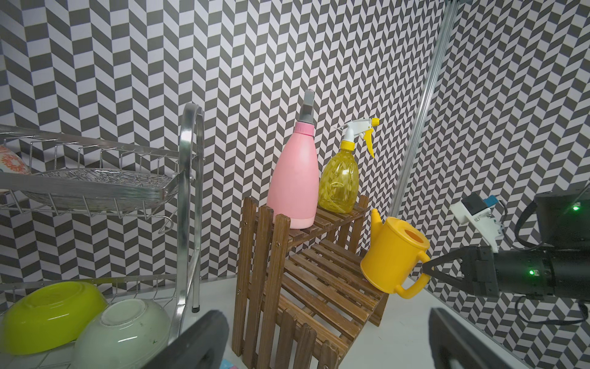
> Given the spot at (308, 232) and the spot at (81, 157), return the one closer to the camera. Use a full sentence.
From the camera's viewpoint, the closer of the spot at (308, 232) and the spot at (81, 157) is the spot at (308, 232).
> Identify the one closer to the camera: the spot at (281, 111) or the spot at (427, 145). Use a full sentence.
Of the spot at (281, 111) and the spot at (427, 145), nearest the camera position is the spot at (281, 111).
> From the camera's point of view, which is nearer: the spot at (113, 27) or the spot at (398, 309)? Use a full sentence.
Between the spot at (113, 27) and the spot at (398, 309), the one closer to the camera is the spot at (113, 27).
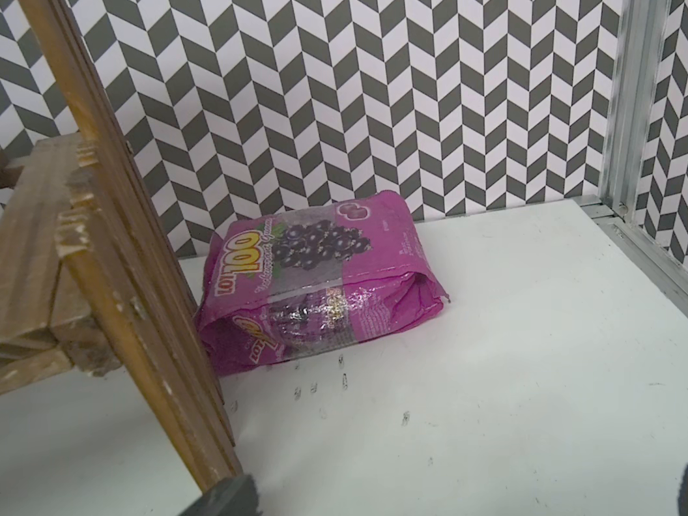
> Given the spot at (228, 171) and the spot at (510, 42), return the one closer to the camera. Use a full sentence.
From the camera's viewpoint, the closer of the spot at (228, 171) and the spot at (510, 42) is the spot at (510, 42).
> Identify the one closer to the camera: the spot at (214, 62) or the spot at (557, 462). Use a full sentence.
Of the spot at (214, 62) and the spot at (557, 462), nearest the camera position is the spot at (557, 462).
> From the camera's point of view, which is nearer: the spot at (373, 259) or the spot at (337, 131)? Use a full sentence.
Between the spot at (373, 259) and the spot at (337, 131), the one closer to the camera is the spot at (373, 259).
